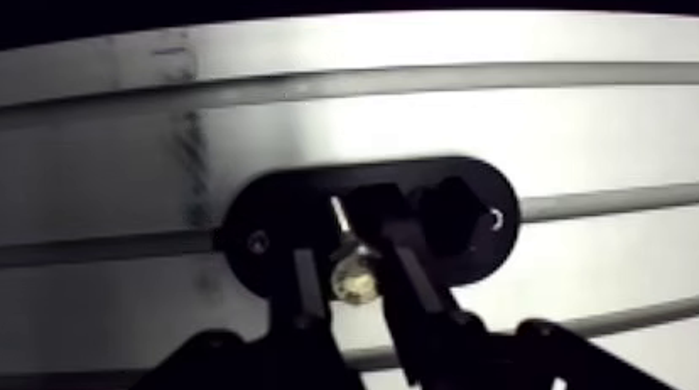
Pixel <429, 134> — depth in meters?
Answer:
0.227
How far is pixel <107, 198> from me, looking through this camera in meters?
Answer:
0.212
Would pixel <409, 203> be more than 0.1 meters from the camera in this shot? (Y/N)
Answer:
Y
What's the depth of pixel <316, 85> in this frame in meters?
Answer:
0.224
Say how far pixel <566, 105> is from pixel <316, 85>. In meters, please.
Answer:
0.095
